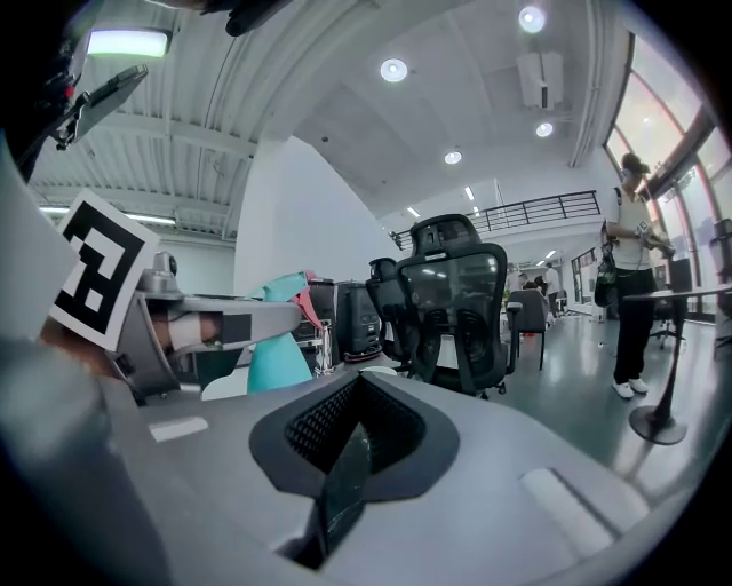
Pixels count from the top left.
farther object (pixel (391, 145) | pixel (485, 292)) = Pixel (391, 145).
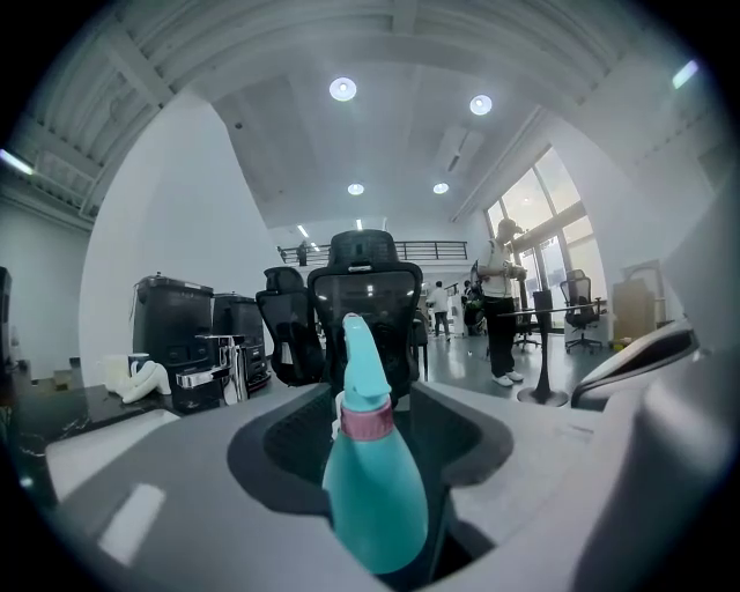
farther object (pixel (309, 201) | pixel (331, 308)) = Pixel (309, 201).
